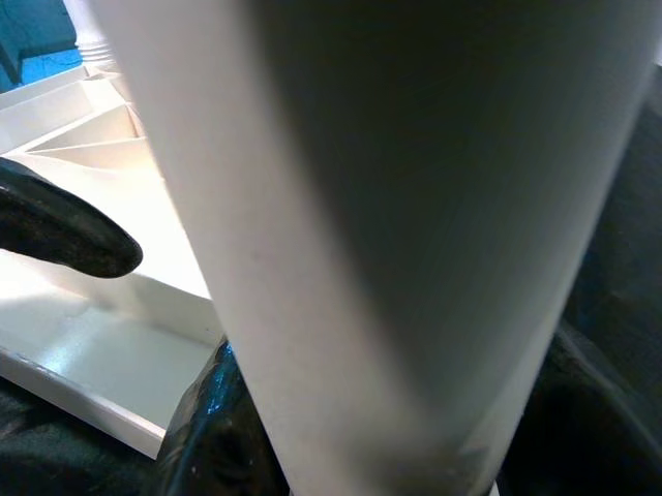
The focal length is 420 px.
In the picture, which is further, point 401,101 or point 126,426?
point 126,426

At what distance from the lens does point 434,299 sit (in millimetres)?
53

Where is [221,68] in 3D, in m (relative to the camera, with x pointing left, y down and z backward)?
(0.012, -0.018, -0.044)

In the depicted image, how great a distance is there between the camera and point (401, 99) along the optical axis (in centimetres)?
4.3

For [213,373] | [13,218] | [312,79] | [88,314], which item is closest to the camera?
[312,79]

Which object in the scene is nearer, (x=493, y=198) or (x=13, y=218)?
(x=493, y=198)

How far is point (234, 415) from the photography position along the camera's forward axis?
0.06 metres

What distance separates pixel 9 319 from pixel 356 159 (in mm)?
251

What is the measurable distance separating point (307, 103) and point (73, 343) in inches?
8.59

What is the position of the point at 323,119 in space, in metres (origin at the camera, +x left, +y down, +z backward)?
(0.001, -0.013, -0.044)

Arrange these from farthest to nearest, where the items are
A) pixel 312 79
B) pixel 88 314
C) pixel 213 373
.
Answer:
1. pixel 88 314
2. pixel 213 373
3. pixel 312 79

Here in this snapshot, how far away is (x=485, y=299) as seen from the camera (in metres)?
0.06

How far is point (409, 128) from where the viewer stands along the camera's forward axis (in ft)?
0.14

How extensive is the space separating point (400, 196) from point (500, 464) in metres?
0.05

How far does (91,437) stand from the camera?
0.16 metres

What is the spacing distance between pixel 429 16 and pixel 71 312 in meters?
0.25

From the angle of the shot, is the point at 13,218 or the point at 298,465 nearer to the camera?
the point at 298,465

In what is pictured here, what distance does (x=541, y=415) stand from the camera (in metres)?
0.06

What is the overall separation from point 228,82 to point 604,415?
0.06m

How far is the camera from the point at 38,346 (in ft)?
0.68

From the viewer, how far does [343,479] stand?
5.9 cm

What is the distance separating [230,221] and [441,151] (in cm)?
2.7

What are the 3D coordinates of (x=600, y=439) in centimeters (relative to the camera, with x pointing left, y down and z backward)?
(-3.6, 2.6, -5.6)
